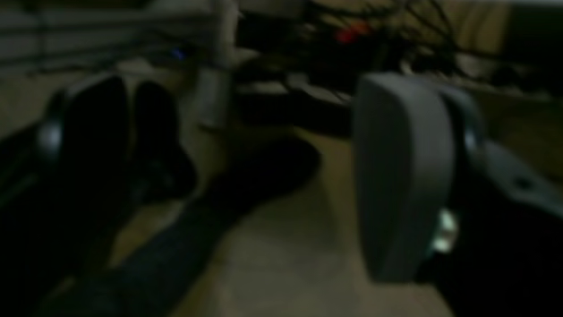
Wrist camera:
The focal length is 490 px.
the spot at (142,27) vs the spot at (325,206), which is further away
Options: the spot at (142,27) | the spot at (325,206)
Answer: the spot at (325,206)
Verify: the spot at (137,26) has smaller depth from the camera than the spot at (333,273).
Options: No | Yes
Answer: Yes
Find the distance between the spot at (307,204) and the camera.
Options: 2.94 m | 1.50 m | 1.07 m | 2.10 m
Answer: 1.07 m
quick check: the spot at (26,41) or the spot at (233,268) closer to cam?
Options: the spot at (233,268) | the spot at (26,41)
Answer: the spot at (26,41)
